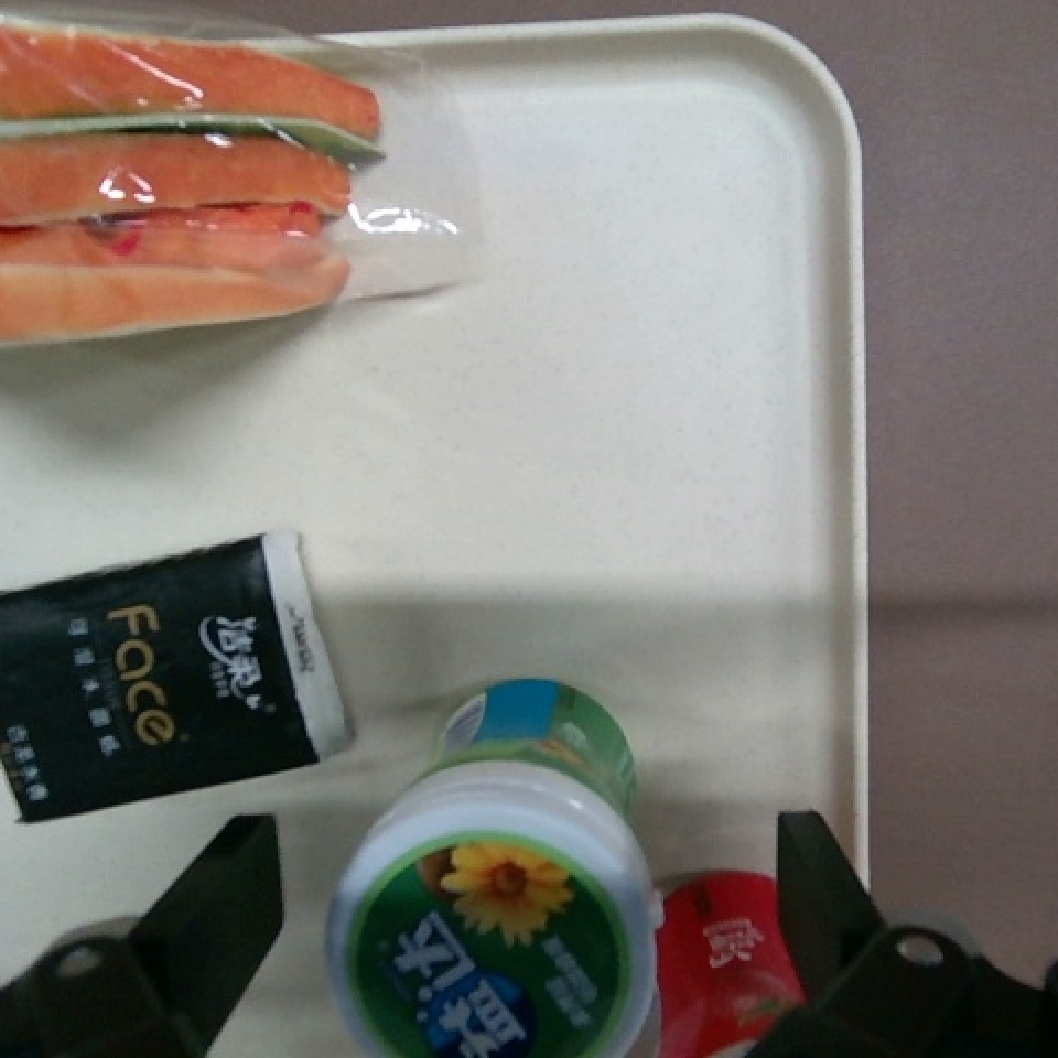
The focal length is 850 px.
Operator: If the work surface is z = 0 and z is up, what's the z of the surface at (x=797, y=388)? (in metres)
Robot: 0.000 m
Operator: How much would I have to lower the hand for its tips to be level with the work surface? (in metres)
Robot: 0.065 m
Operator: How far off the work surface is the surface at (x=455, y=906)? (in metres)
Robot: 0.083 m
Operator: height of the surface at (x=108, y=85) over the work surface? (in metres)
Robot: 0.077 m
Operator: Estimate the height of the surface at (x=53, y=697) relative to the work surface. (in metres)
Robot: 0.030 m
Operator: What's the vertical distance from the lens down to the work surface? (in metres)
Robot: 0.215 m
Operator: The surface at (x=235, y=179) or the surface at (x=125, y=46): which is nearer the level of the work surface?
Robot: the surface at (x=235, y=179)
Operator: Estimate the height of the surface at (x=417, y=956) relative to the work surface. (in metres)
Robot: 0.083 m
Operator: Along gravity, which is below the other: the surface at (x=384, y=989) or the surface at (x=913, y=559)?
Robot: the surface at (x=913, y=559)
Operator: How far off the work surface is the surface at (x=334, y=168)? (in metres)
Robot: 0.016 m
